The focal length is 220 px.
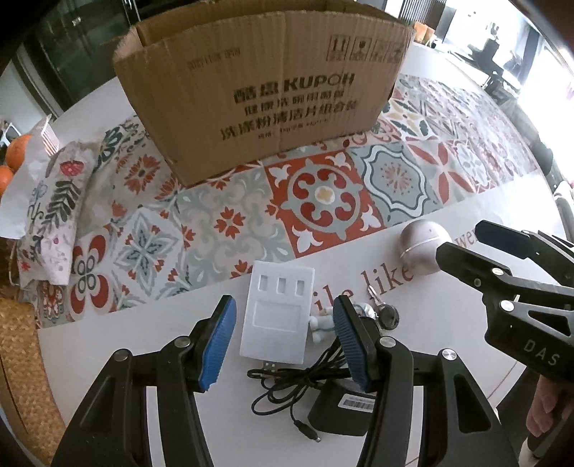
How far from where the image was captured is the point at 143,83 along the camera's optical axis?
0.273 ft

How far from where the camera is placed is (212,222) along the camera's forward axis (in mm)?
193

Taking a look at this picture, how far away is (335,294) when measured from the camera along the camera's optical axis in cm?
17.7

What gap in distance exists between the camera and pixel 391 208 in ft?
0.665

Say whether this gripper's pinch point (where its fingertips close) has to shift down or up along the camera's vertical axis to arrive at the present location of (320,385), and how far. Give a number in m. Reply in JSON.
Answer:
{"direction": "down", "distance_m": 0.067}

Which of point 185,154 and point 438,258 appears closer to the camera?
point 438,258

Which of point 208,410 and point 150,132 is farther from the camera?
point 208,410

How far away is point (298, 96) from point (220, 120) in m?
0.065

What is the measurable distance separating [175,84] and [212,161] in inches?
3.54

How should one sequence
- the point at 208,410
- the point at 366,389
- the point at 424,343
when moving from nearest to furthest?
the point at 366,389 < the point at 208,410 < the point at 424,343

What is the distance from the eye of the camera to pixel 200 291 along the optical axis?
17.4 centimetres

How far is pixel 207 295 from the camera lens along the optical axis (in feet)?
0.569

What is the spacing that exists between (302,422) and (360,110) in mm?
298

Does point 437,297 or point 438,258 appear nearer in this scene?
point 438,258

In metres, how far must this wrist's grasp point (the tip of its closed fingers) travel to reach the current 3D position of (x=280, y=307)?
0.029

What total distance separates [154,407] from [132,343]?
0.067 meters

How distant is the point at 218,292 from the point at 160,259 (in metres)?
0.065

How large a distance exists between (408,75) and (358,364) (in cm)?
51.5

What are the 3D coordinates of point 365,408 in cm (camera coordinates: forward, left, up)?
(12.1, -5.9, -12.0)

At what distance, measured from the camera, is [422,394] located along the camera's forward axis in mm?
146

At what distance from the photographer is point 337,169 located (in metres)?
0.214

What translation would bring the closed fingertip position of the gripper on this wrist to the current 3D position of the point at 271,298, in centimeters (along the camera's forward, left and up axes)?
(2.9, 1.0, -0.5)

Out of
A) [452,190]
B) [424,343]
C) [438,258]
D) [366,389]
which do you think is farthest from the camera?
[452,190]

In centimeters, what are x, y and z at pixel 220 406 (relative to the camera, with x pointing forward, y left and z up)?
(14.4, 5.4, -13.8)

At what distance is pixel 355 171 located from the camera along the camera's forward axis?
0.702 ft

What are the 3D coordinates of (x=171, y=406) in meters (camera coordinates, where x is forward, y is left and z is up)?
(0.044, 0.032, -0.046)

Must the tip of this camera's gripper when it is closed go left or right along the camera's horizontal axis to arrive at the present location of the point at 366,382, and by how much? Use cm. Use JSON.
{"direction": "right", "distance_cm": 2.9}
